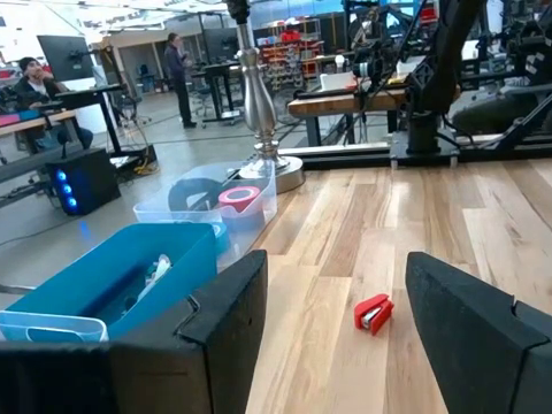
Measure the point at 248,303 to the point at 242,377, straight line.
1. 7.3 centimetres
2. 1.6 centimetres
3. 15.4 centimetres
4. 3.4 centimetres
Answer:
2
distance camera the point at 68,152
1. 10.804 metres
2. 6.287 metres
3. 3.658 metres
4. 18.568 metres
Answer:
3
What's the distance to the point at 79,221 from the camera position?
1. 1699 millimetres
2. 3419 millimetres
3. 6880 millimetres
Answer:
2
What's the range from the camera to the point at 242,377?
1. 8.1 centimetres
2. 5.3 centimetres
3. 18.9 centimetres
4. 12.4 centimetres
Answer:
1
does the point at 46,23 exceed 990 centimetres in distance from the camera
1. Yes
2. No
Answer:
2
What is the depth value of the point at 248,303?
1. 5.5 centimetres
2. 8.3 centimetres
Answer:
2
